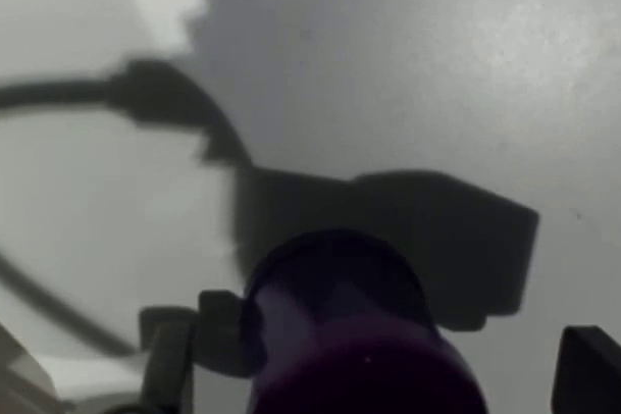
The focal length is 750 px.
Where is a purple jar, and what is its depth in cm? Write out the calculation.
Pixel: (362, 372)
Edge pixels: (252, 385), (467, 365)
Size in pixels = √((467 − 252)² + (385 − 365)²) = 216 px
Actual size ≈ 3.9 cm
Distance = focal length × actual size ÷ size in pixels = 750 × 3.9 ÷ 216 = 13.5 cm
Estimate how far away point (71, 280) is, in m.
0.186
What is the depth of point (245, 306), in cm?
18.3
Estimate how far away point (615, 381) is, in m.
0.136
